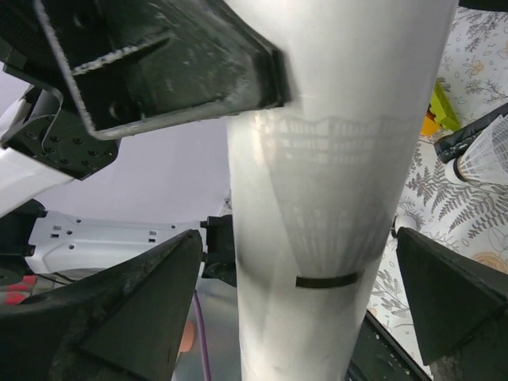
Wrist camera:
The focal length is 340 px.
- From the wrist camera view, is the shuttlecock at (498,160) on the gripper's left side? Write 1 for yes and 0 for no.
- 0
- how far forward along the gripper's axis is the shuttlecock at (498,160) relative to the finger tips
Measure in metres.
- Looks like 0.121 metres.
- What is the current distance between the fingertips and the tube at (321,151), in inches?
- roughly 2.7 inches
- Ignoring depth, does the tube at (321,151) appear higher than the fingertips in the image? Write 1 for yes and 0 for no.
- 1.
